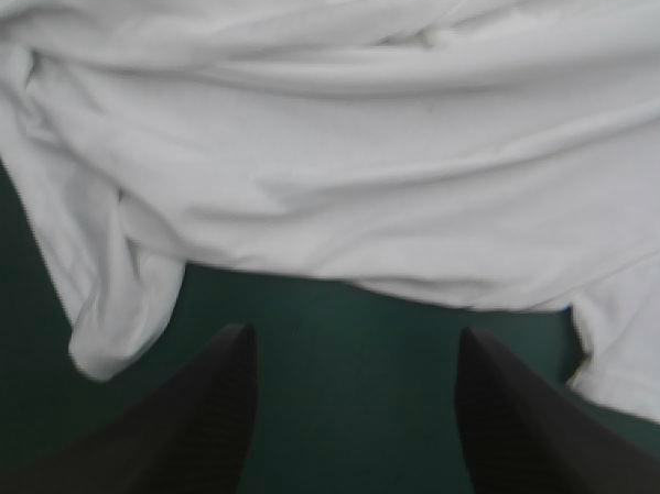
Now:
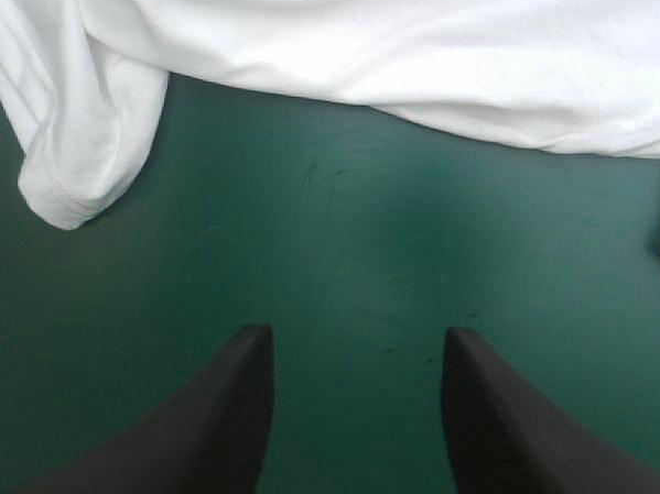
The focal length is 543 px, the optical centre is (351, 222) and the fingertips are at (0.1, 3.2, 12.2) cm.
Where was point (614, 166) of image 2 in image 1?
[519, 320]
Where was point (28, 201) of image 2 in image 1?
[75, 360]
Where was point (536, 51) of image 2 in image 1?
[451, 241]
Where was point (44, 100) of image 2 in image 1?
[89, 283]
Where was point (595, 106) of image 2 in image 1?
[498, 277]
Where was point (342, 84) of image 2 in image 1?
[316, 266]
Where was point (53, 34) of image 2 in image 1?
[102, 240]
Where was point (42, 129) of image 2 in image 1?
[88, 305]
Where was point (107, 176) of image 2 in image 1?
[137, 339]
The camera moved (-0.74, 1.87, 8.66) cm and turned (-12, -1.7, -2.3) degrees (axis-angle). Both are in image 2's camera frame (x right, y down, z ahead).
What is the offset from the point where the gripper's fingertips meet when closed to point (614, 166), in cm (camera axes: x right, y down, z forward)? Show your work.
Match in image 1: (519, 320)
Lens distortion: small
With the camera's turn undone = (519, 320) rotated by (12, 1.7, 2.3) degrees = (532, 213)
Disparity in x = 532 - 614 = -82 px
Pixels from centre = 532 - 351 = 181 px
Depth = (focal length * move right - pixels from centre * move ahead) / disparity = (543 * (-0.74) - 181 * 8.66) / (-82) = (-401.82 - 1567.46) / (-82) = -1969.28 / (-82) = 24.0 cm
Right of the camera = (x - centre x) * depth / focal length = (614 - 351) * 24.0 / 543 = 11.6 cm
Down from the camera = (y - centre y) * depth / focal length = (166 - 222) * 24.0 / 543 = -2.5 cm
From the fingertips = (right, down, depth) - fingertips = (11.6, -2.5, 24.0) - (0.1, 3.2, 12.2) = (11.5, -5.7, 11.8) cm
Between the fingers? no
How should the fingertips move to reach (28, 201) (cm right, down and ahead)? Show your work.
Match in image 1: (75, 360)
Lens distortion: small
With the camera's turn undone = (75, 360) rotated by (12, 1.7, 2.3) degrees = (99, 232)
Disparity in x = 99 - 28 = 71 px
Pixels from centre = 99 - 351 = -252 px
Depth = (focal length * move right - pixels from centre * move ahead) / disparity = (543 * (-0.74) - (-252) * 8.66) / 71 = (-401.82 - (-2182.32)) / 71 = 1780.5 / 71 = 25.1 cm
Right of the camera = (x - centre x) * depth / focal length = (28 - 351) * 25.1 / 543 = -14.9 cm
Down from the camera = (y - centre y) * depth / focal length = (201 - 222) * 25.1 / 543 = -1.0 cm
From the fingertips = (right, down, depth) - fingertips = (-14.9, -1.0, 25.1) - (0.1, 3.2, 12.2) = (-15.0, -4.2, 12.9) cm
Between the fingers? no
